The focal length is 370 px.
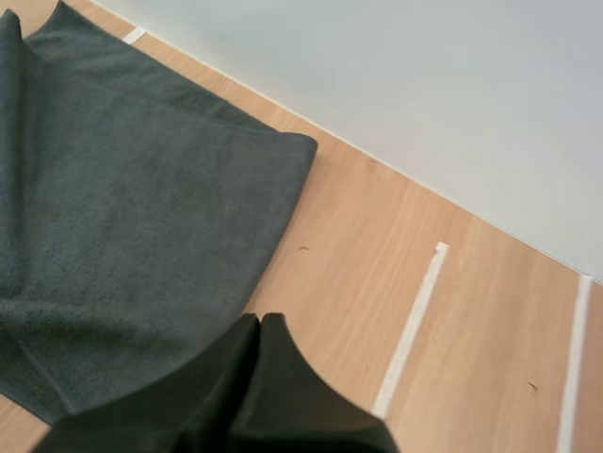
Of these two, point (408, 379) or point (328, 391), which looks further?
point (408, 379)

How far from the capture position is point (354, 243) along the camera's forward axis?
1.248 feet

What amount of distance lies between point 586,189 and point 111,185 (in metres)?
0.446

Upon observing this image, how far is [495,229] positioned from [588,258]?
9.7 centimetres

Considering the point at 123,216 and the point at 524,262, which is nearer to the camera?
the point at 123,216

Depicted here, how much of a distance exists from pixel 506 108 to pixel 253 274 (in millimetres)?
264

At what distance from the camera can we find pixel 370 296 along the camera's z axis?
1.173ft

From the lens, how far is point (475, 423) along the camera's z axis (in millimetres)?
322

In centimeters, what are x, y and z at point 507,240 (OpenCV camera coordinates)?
(23.2, 1.3, 41.6)

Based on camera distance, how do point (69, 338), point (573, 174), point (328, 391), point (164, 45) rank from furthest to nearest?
point (164, 45), point (573, 174), point (69, 338), point (328, 391)

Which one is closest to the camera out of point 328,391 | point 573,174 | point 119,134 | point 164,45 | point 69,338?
point 328,391

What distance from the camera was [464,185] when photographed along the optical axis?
1.311 feet

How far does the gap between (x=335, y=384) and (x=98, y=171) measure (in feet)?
0.991

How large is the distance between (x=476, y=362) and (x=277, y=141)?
302 mm

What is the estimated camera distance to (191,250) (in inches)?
13.43

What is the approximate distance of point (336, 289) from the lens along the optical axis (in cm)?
35.5

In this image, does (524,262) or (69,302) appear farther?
(524,262)

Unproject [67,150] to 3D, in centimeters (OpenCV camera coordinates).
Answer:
(-23.7, -7.9, 36.3)

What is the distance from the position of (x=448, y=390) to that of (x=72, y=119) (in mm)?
459

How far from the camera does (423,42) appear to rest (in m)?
0.301

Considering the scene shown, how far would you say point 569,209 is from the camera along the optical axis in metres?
0.358

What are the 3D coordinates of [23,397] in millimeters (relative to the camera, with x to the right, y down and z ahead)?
(-209, 125, 270)

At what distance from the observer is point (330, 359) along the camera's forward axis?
0.325m
